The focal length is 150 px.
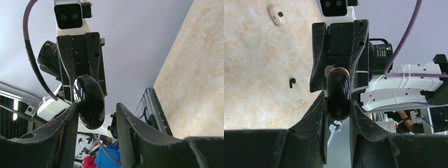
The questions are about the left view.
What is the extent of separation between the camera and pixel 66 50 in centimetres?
21.8

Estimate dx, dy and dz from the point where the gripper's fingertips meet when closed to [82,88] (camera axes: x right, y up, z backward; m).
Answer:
(-0.014, 0.017, 0.006)

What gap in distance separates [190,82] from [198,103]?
77 millimetres

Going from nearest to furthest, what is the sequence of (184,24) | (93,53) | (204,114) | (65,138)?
(65,138)
(93,53)
(204,114)
(184,24)

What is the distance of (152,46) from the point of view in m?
0.694

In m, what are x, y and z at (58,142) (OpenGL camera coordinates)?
(-0.025, -0.028, -0.069)

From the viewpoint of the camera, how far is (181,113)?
0.417 meters

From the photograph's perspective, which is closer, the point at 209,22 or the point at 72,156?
the point at 72,156

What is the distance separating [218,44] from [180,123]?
0.208 metres

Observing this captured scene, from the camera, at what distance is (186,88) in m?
0.430

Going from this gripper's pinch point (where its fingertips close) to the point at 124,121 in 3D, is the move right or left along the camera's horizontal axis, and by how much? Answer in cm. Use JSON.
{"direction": "right", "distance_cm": 2.2}

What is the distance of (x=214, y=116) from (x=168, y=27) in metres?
0.469

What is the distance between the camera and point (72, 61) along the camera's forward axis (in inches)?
8.23

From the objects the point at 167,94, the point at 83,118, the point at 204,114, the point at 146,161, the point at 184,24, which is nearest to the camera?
the point at 146,161

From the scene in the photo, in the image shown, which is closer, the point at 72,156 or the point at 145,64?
the point at 72,156

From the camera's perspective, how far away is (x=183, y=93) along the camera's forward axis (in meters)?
0.435

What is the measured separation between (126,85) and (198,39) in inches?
15.85

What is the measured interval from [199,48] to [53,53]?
380 mm

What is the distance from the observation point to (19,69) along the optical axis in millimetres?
786

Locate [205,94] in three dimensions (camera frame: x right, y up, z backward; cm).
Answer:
(20.7, -2.4, -34.6)

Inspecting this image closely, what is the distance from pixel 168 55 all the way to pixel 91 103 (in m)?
0.575

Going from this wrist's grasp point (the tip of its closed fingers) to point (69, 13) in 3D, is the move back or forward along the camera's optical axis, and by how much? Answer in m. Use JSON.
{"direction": "forward", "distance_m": 0.083}

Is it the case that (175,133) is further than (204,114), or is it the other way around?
(175,133)

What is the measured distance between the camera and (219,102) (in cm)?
30.1

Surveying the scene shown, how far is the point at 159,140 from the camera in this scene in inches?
2.63

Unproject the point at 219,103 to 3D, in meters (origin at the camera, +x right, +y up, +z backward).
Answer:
(0.206, -0.037, -0.301)

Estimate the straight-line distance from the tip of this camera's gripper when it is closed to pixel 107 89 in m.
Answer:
0.648
